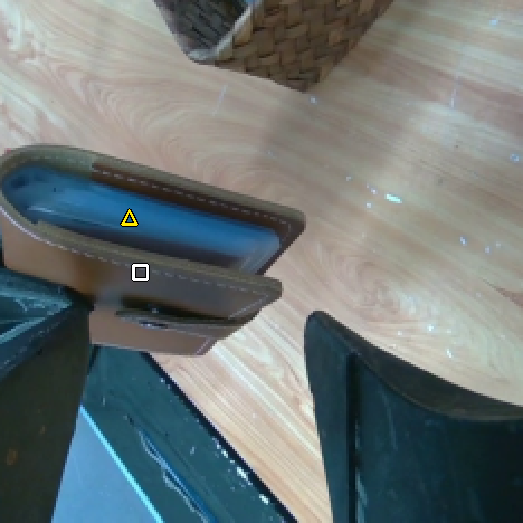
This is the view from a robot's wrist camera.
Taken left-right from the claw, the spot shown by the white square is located 0.6 inches left.
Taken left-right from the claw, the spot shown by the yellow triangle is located 0.6 inches left.
